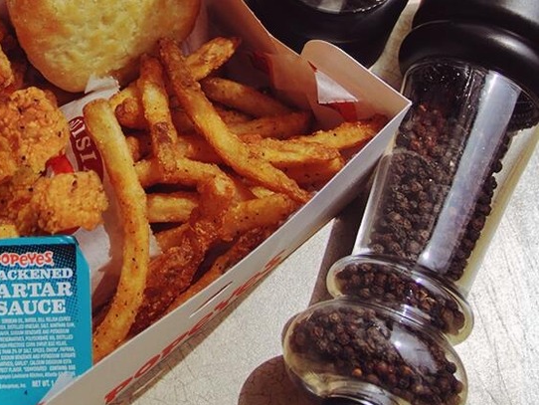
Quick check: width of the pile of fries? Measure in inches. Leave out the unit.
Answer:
3.4
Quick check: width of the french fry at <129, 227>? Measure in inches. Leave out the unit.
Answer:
0.4
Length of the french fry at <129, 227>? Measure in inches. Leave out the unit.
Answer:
3.6
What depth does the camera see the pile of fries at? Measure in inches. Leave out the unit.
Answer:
18.5
